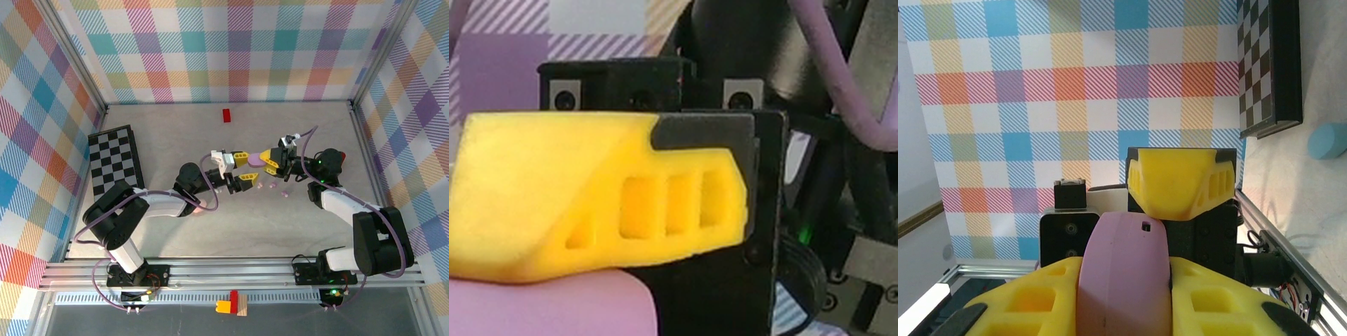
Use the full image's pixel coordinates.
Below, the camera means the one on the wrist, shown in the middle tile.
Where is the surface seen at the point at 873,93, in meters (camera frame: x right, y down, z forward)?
(0.066, -0.024, 0.243)

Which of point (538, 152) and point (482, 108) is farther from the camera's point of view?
point (482, 108)

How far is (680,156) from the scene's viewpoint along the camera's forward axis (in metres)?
0.116

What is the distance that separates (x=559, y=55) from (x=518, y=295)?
21.95 inches

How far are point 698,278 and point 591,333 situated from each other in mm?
79

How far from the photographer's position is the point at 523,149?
10.1cm

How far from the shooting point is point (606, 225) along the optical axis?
3.97 inches

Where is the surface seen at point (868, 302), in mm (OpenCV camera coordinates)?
(64, 46, 233)

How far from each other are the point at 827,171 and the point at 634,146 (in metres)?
0.162

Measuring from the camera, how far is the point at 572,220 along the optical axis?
0.309ft

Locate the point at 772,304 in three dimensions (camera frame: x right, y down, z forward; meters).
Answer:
(0.022, 0.031, 0.156)

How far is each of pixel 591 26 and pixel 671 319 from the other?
1.624ft

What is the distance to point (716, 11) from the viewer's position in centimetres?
23.4

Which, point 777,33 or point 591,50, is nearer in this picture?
point 777,33

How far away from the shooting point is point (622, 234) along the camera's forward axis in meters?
0.108

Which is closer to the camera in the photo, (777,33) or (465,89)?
(777,33)

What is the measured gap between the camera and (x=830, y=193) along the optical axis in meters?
0.254

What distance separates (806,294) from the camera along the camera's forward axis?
0.754 ft

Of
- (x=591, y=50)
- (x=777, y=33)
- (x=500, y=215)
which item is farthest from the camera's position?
(x=591, y=50)

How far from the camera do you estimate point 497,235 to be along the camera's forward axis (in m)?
0.090

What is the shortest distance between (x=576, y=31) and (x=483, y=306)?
56.1 cm

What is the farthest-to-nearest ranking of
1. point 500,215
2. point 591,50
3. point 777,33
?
point 591,50, point 777,33, point 500,215

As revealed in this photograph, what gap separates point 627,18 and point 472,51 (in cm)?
15.0
